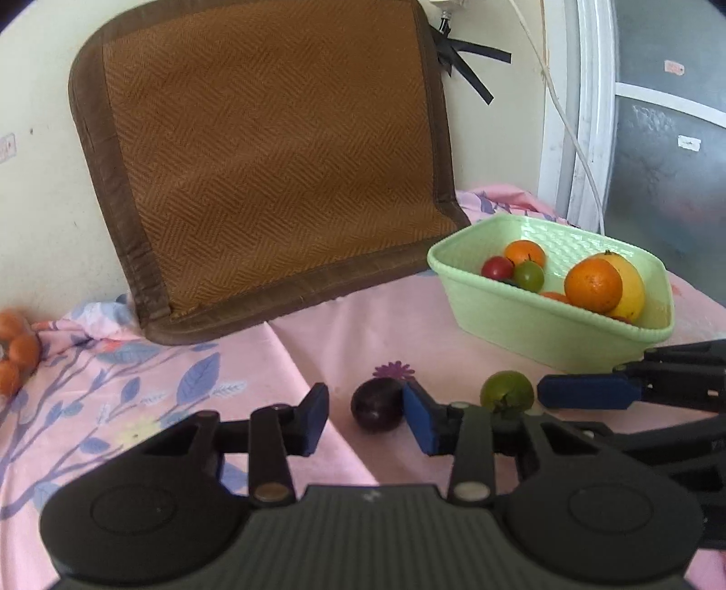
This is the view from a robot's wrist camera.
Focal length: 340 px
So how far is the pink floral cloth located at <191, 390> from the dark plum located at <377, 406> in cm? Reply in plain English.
They're about 12.6 centimeters apart.
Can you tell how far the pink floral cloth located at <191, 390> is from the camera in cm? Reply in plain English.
Roughly 19.4 centimeters.
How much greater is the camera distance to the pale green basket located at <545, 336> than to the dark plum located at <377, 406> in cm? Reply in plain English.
by 2.6 centimeters
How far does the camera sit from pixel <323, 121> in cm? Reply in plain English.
About 29.8 centimeters.
